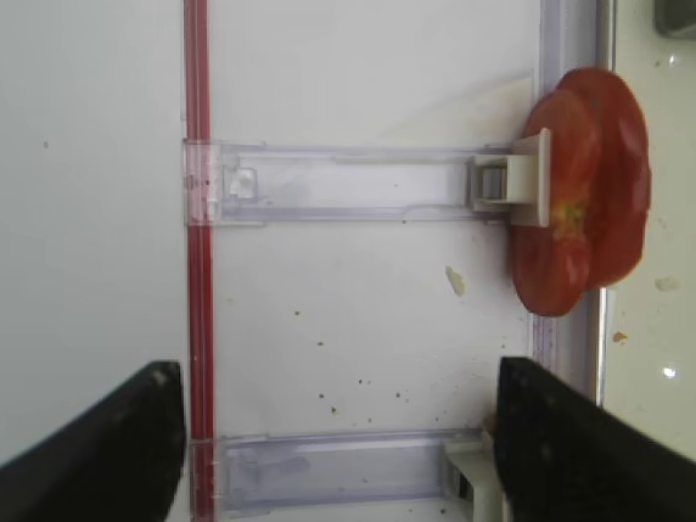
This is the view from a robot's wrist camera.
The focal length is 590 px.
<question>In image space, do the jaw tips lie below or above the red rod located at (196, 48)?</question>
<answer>below</answer>
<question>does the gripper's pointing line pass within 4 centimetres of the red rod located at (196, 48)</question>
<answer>no</answer>
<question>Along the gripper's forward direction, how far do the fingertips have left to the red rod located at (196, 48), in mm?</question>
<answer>about 185 millimetres</answer>
